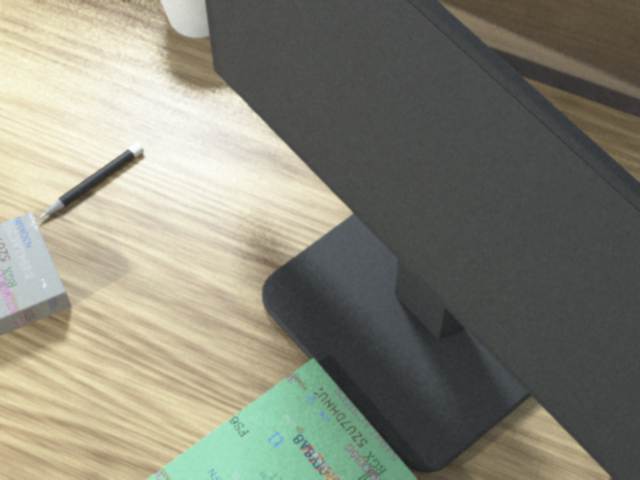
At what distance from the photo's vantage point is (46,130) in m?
1.198

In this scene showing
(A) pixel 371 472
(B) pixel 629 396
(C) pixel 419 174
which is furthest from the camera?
(A) pixel 371 472

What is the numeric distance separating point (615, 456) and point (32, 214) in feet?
1.728

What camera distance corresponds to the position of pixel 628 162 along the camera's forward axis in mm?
1178

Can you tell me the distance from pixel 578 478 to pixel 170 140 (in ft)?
1.523

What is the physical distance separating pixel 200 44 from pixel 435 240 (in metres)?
0.406

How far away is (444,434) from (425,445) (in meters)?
0.018

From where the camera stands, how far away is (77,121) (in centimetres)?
120.3

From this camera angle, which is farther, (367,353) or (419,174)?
(367,353)

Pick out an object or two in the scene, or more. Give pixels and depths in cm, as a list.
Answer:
- pen (96,178): 116.3 cm

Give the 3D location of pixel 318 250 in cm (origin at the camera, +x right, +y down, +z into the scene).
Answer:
(-0.1, 0.9, 112.6)

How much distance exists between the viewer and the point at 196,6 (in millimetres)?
1194

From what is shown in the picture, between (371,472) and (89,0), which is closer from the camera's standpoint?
(371,472)

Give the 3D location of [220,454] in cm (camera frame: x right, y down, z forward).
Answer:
(-7.8, 16.8, 103.3)

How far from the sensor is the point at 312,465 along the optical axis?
3.372ft

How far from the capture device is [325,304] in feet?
3.613

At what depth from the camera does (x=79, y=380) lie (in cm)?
108.1

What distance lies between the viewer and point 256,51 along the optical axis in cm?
100.2
